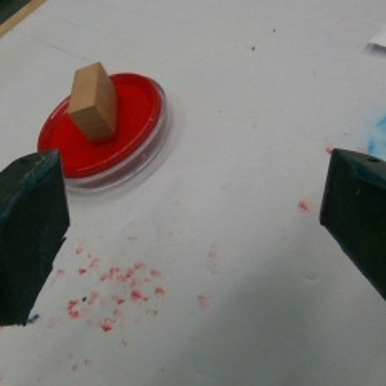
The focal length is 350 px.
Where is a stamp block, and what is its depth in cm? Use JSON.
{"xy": [93, 102], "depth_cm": 16.3}
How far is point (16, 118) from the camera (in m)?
0.26
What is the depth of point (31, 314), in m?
0.15
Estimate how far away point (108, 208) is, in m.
0.17
